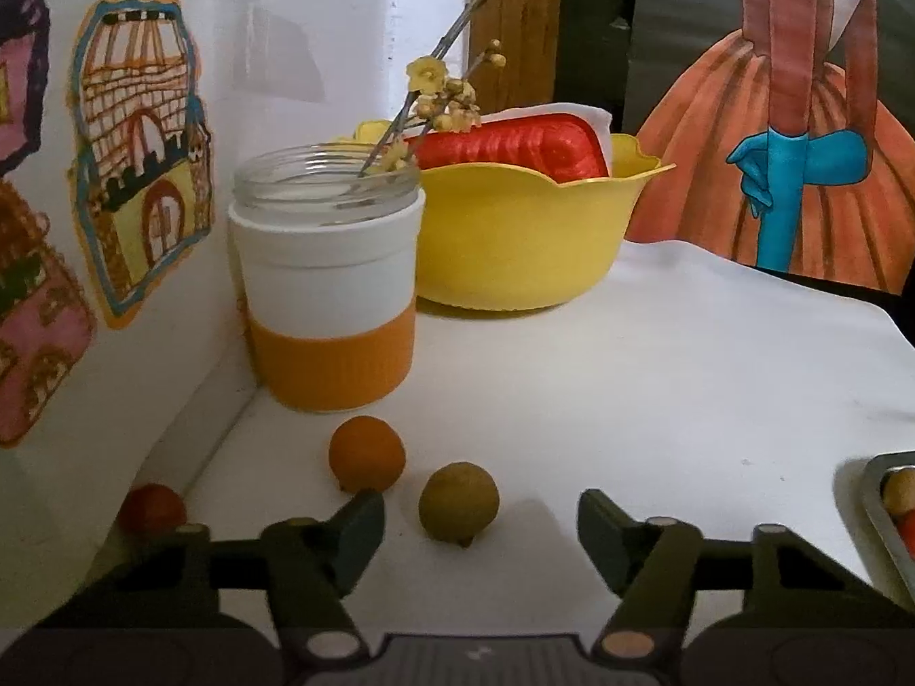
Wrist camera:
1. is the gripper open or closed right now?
The gripper is open.
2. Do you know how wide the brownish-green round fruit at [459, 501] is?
0.030 metres
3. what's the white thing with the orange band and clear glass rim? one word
Jar
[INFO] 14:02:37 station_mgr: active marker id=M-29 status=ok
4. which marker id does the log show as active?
The active marker id is M-29.
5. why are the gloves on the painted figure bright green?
They're not green, the gloves are blue.
